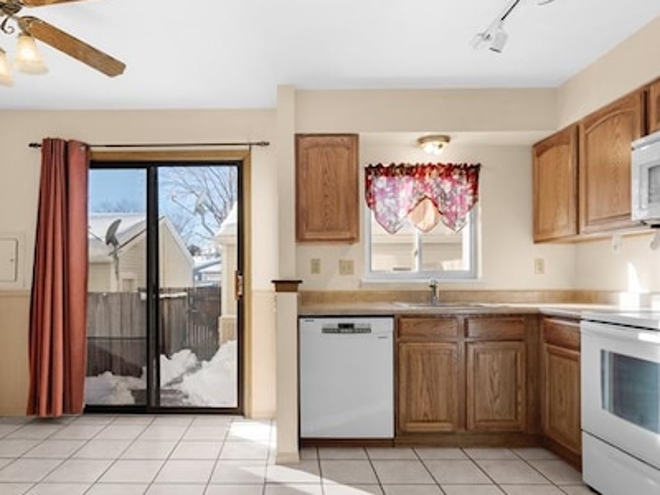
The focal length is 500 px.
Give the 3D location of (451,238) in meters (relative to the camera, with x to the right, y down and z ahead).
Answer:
(0.94, -0.06, 4.09)

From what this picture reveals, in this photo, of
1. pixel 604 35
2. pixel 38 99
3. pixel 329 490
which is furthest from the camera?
pixel 38 99

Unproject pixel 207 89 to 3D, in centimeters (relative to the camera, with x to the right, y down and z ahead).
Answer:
(-90, -113, 361)

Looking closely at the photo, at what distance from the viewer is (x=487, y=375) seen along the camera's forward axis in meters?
3.35

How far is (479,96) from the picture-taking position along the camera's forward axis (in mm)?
3705

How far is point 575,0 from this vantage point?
8.74 feet

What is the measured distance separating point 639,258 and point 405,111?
1.75 metres

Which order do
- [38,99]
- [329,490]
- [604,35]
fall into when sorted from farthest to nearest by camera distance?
[38,99] → [604,35] → [329,490]

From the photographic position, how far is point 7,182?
383 cm

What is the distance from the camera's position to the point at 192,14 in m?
2.59

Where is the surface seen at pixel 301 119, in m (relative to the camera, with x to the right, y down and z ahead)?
(-0.22, -0.89, 3.57)

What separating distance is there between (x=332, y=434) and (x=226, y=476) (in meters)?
0.79

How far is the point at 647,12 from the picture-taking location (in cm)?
281

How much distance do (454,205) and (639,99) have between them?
135 cm

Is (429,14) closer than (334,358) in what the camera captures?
Yes

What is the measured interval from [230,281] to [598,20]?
290 cm

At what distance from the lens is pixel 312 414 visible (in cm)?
319

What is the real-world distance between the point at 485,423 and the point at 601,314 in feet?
3.61

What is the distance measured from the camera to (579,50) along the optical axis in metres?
3.21

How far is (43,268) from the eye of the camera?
3.61m

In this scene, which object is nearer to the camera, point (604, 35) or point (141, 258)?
point (604, 35)

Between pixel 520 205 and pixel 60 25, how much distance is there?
3371 mm

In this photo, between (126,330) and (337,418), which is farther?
(126,330)
